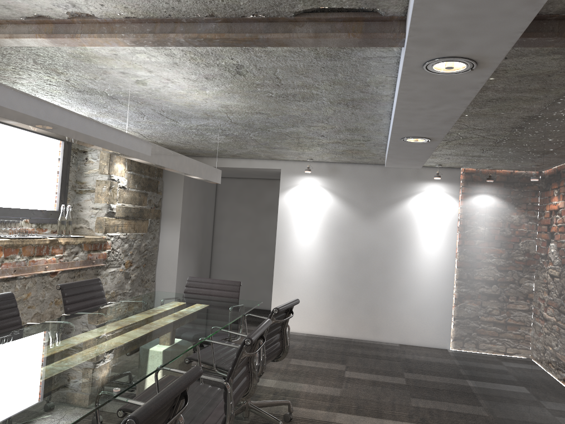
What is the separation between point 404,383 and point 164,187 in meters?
3.89

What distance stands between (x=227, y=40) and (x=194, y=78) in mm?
928

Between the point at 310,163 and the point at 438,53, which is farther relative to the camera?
the point at 310,163

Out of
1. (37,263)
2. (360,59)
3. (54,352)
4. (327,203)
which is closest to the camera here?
(54,352)

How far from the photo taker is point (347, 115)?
3.56 metres

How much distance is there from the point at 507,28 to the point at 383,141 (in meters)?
2.89

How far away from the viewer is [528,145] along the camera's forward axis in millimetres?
3279

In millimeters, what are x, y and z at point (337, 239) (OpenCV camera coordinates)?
(686, 345, 6116)

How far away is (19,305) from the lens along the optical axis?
13.1 ft

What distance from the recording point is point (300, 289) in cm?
618

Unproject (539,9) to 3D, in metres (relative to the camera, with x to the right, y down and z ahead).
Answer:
(0.75, -0.59, 1.45)

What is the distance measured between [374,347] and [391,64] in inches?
158

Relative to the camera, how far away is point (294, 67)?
2559 millimetres

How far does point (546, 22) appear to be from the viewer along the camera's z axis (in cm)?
179

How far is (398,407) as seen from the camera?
3.78 m

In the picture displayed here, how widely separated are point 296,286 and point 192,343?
378cm

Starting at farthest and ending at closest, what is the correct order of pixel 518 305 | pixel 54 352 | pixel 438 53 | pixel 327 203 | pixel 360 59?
pixel 327 203 → pixel 518 305 → pixel 360 59 → pixel 54 352 → pixel 438 53

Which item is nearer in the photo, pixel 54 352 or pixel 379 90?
pixel 54 352

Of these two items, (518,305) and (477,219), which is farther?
(477,219)

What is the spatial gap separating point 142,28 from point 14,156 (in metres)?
2.92

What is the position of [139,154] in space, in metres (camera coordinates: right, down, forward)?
(-0.76, -0.31, 2.63)

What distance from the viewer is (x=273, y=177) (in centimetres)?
743

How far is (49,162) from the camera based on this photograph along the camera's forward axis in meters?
4.86
